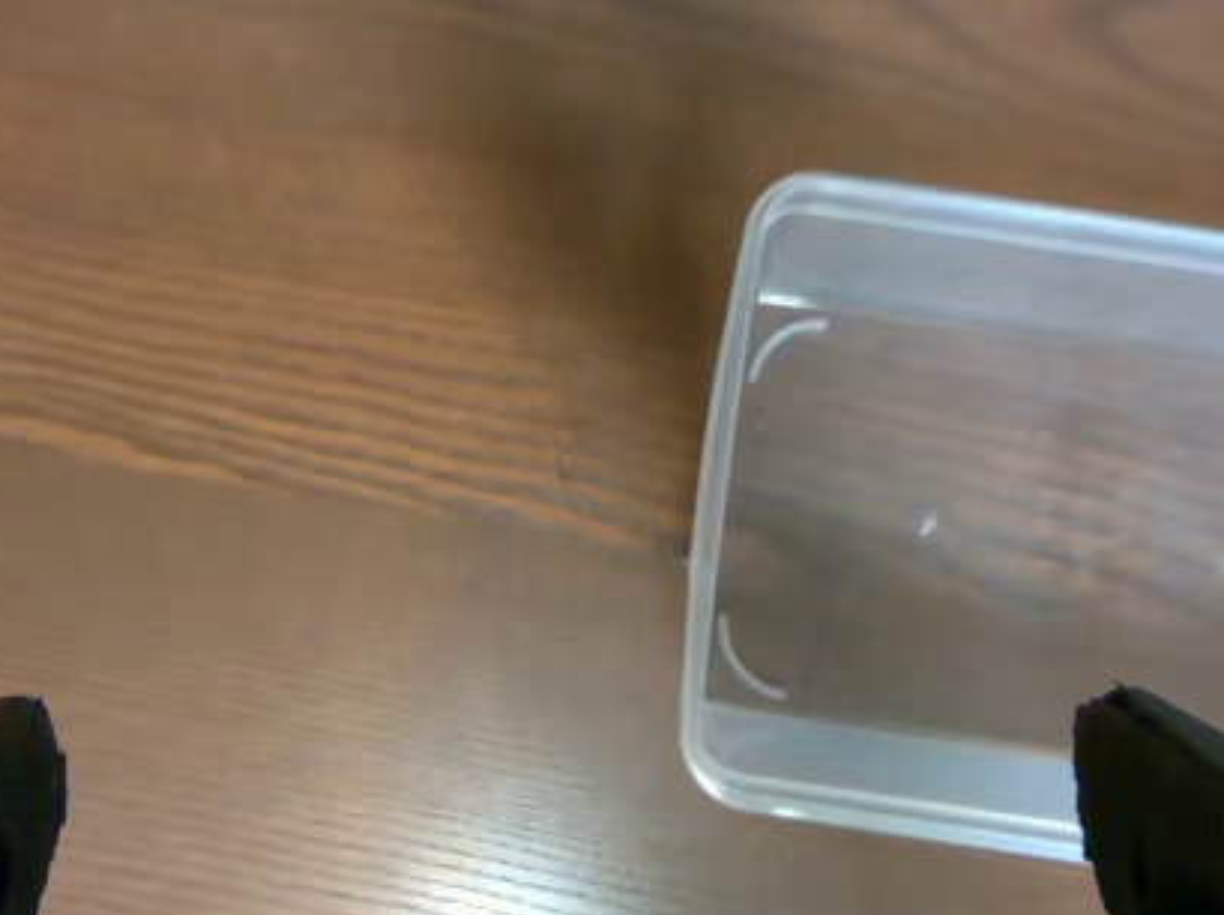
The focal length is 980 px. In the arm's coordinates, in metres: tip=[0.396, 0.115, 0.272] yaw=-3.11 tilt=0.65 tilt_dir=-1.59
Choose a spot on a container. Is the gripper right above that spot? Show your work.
Container: pixel (1129, 453)
Spot straight below the gripper: (574, 629)
Gap right in the picture: about 0.220 m
Gap up in the picture: about 0.069 m
Picture right, in the arm's axes = (cos(yaw), sin(yaw)) = (cos(-3.11), sin(-3.11)) = (-1.000, -0.032)
Picture up, in the arm's axes = (-sin(yaw), cos(yaw)) = (0.032, -1.000)
Move = gap right * picture right + gap up * picture up = 0.220 * (-1.000, -0.032) + 0.069 * (0.032, -1.000) = (-0.218, -0.076) m
Goal = tip + move = (0.396, 0.115) + (-0.218, -0.076) = (0.178, 0.039) m
Distance to move = sqrt((-0.218)^2 + (-0.076)^2) = 0.231 m
Lined up (within 0.02 m)? 0.231 >= 0.02, so no
